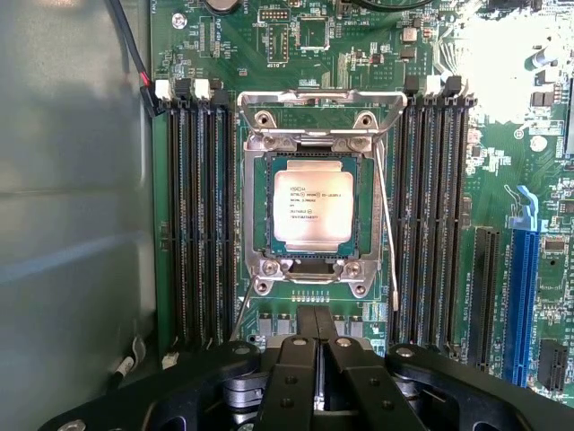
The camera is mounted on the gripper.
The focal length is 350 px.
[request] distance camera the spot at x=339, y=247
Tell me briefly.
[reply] Around 19.5 cm.
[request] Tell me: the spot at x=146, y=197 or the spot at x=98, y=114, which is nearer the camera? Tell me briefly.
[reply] The spot at x=98, y=114 is closer.
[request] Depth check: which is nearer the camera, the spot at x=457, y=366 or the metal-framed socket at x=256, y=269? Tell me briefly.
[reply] Going with the spot at x=457, y=366.
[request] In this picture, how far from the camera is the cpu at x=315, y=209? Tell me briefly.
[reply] Maybe 19.3 cm.
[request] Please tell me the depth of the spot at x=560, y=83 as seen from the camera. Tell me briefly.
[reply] 18.7 cm from the camera.
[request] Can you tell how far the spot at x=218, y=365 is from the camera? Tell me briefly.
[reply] The depth is 9.7 cm.
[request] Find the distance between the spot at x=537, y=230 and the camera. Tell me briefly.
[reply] The camera is 18.0 cm from the spot at x=537, y=230.
